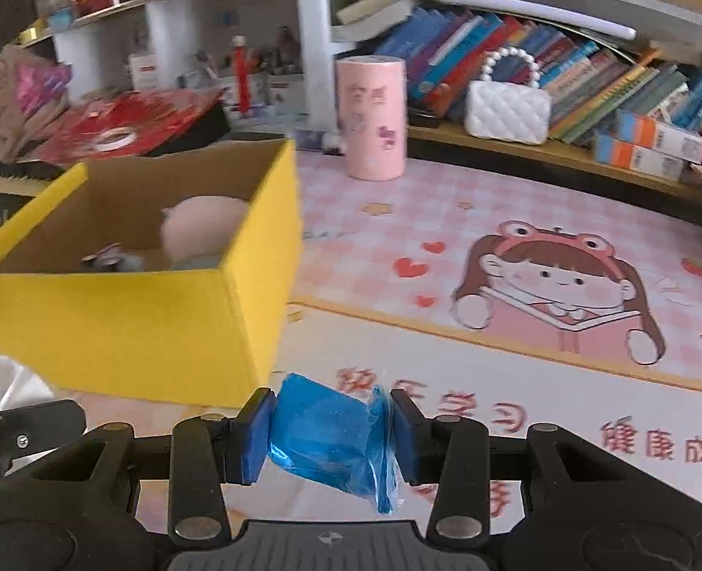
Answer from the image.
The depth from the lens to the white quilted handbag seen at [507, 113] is 58 cm.
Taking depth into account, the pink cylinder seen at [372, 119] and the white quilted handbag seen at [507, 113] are 21 cm apart.
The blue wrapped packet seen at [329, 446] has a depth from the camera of 13 cm.
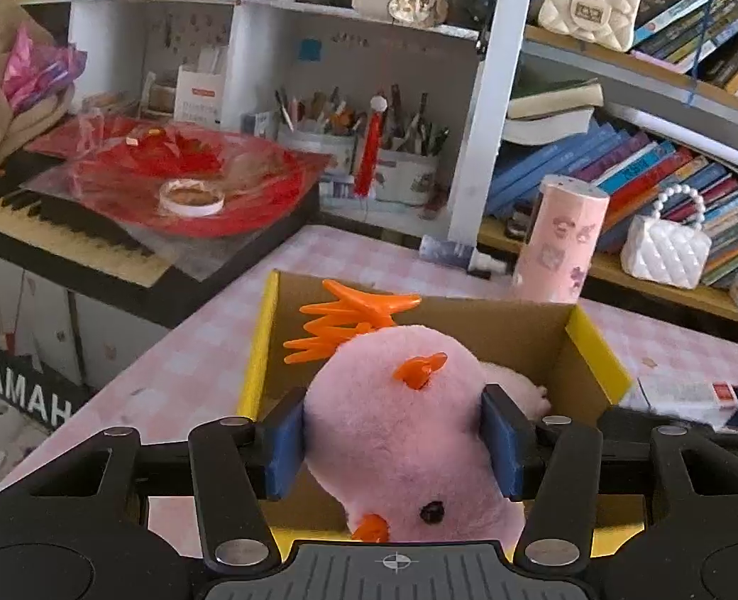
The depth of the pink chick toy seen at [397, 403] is 12 cm.
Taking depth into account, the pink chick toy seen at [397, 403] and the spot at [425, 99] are 81 cm apart.
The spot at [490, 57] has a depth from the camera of 59 cm.
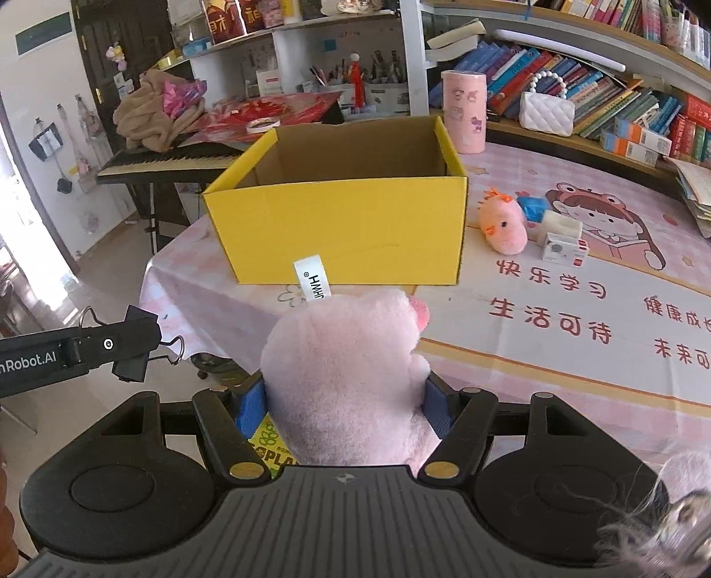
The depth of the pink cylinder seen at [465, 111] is 51 cm.
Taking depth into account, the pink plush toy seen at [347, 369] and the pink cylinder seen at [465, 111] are 59 cm apart.
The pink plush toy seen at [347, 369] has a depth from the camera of 11 cm.
